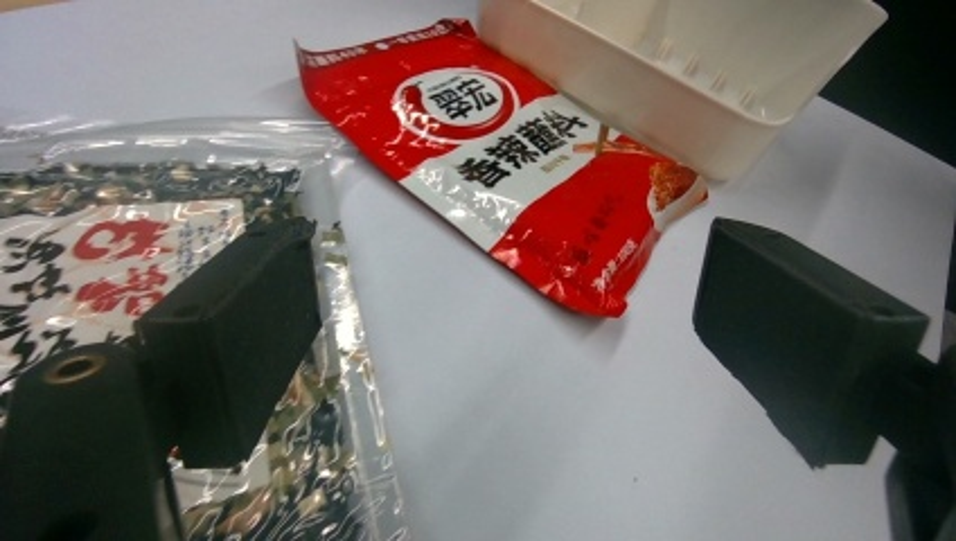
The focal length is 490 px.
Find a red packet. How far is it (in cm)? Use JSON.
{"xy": [560, 194], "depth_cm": 24.9}
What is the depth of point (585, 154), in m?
0.284
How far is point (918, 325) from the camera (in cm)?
6.6
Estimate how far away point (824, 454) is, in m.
0.074
